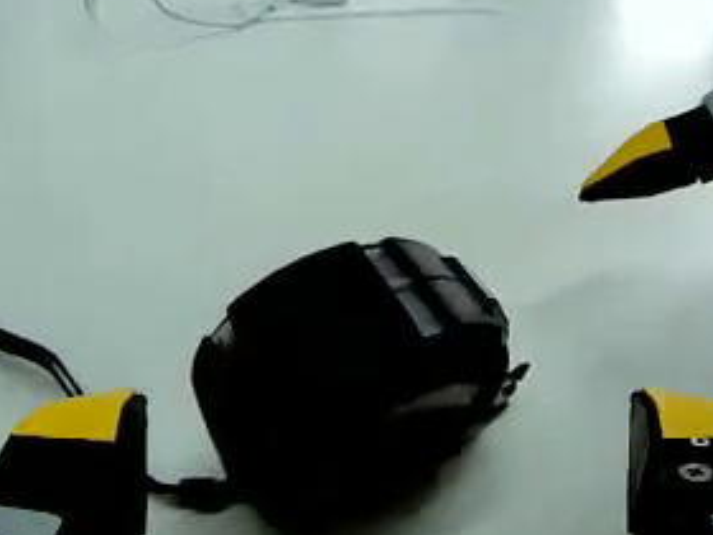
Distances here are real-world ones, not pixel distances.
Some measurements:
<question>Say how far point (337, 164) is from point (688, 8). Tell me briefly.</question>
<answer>Point (337, 164) and point (688, 8) are 918 millimetres apart.</answer>
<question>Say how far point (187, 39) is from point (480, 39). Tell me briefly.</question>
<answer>Point (187, 39) and point (480, 39) are 279 millimetres apart.</answer>
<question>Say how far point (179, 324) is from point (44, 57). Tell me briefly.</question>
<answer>Point (179, 324) and point (44, 57) are 297 millimetres apart.</answer>
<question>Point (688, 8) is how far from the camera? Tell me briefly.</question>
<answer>Point (688, 8) lies at roughly 803 millimetres from the camera.</answer>
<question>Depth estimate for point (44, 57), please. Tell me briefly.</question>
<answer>From the lens, point (44, 57) is about 361 millimetres away.</answer>
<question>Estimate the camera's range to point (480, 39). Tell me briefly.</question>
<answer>Point (480, 39) has a depth from the camera of 483 millimetres.</answer>
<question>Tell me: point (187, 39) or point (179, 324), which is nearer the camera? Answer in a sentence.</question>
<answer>Checking point (187, 39) against point (179, 324), the one with less depth is point (179, 324).</answer>
